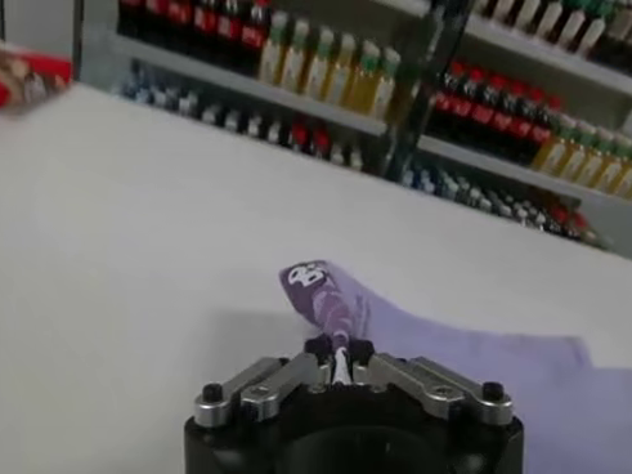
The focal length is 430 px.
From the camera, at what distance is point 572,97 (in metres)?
1.67

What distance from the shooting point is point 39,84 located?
0.49m

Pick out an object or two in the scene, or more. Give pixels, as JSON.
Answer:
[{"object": "fabric", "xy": [319, 299]}]

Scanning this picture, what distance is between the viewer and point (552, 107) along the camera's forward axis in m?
1.39

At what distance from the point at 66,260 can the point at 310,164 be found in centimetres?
36.8

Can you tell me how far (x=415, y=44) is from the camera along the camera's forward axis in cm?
127.8

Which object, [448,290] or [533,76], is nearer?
[448,290]

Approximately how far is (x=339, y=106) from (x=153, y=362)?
4.027 ft

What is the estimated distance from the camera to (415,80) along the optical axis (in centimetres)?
123.8

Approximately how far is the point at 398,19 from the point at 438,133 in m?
0.44

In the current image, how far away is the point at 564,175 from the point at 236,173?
1.37 meters

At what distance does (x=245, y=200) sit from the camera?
1.447 feet

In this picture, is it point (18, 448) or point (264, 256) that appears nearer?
point (18, 448)

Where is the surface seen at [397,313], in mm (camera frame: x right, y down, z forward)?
(65, 62, 342)

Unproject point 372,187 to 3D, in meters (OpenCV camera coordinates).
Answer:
(0.078, -0.068, 0.588)

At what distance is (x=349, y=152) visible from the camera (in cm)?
152.4

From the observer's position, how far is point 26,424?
18.7 centimetres

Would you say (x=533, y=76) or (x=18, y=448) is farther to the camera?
(x=533, y=76)
